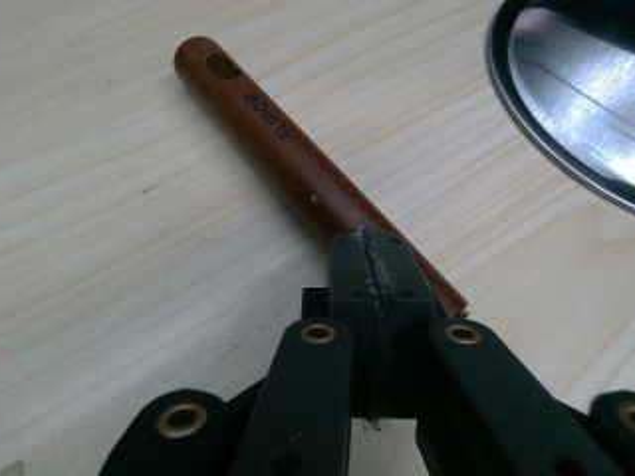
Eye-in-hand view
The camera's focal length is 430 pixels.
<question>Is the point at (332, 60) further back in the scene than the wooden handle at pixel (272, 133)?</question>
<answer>yes</answer>
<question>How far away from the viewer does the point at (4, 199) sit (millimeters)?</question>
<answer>133 mm</answer>
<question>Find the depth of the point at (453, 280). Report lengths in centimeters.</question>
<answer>12.5 cm</answer>
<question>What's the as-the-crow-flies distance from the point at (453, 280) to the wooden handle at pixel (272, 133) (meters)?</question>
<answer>0.070 m</answer>
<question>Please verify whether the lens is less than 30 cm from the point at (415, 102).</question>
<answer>yes</answer>
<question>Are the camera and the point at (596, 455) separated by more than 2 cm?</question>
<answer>yes</answer>
